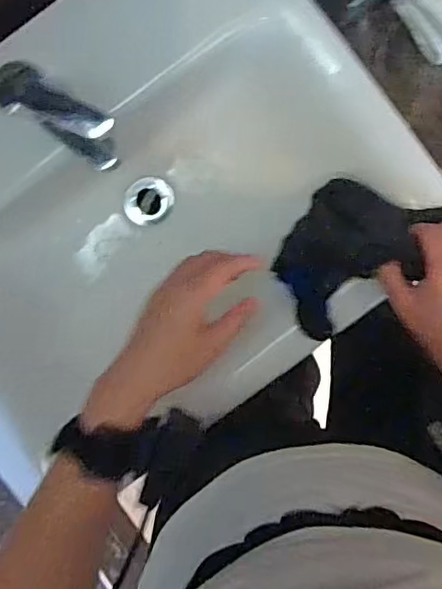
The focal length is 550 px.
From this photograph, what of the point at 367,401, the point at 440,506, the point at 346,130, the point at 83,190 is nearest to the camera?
the point at 440,506

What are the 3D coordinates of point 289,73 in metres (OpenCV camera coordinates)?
(0.077, -0.248, 0.582)

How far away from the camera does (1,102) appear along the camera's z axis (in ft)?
1.452

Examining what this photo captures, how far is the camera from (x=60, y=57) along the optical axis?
54.1 centimetres

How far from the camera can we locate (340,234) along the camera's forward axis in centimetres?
54.3

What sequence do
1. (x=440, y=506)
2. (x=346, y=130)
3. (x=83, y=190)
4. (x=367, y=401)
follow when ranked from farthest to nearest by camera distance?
(x=83, y=190)
(x=346, y=130)
(x=367, y=401)
(x=440, y=506)

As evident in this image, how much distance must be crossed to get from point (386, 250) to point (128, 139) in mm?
322

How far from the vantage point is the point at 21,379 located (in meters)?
0.637

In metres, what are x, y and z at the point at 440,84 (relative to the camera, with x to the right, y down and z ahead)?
(0.254, -0.243, 0.600)

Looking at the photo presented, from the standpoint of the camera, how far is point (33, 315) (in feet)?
2.107

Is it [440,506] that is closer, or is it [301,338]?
[440,506]

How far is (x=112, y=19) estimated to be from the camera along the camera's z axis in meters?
0.529

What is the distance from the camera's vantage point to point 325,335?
21.56 inches

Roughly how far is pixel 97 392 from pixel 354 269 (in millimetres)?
262

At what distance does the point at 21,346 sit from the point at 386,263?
1.325ft

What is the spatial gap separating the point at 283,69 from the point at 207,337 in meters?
0.329

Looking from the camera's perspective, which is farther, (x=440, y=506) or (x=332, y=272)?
(x=332, y=272)

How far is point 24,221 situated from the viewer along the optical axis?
62.7 cm

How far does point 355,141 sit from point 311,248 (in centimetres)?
13.6

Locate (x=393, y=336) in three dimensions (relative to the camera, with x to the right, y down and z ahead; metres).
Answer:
(0.159, 0.036, 0.515)

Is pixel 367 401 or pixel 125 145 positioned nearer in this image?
pixel 367 401

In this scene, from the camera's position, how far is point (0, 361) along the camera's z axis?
0.627m

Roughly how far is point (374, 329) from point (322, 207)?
131 mm
